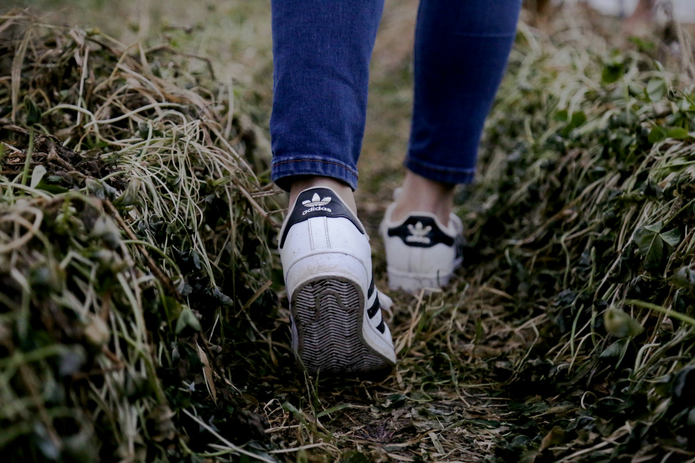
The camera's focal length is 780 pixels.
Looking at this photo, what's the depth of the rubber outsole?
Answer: 69.8 cm
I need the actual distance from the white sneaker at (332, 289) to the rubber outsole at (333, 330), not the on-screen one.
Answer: 5.0 cm
